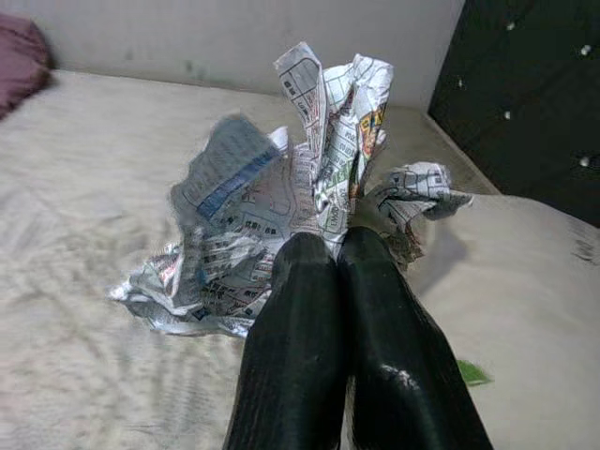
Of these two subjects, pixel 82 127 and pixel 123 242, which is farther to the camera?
pixel 82 127

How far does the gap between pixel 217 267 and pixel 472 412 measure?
0.078 m

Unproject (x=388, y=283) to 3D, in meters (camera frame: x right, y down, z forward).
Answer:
(0.016, 0.011, 0.069)

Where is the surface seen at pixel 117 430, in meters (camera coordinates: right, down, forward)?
(-0.191, 0.217, 0.398)

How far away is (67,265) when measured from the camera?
0.563m

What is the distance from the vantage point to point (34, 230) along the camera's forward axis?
0.612 m

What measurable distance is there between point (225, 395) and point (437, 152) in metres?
0.859

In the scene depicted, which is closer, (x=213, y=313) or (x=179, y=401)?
(x=213, y=313)

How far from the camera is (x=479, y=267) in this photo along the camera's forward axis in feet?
1.586

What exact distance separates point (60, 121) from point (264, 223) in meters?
0.990

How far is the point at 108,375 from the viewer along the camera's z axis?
0.442 meters

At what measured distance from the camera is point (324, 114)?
103 millimetres

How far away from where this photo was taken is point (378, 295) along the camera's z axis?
0.221 feet

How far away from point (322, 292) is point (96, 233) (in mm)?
649

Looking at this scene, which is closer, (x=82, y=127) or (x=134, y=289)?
(x=134, y=289)

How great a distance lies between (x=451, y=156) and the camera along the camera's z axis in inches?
41.07

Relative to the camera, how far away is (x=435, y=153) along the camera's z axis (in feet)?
3.415

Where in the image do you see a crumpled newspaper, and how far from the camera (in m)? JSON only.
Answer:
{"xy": [282, 196], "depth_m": 0.114}
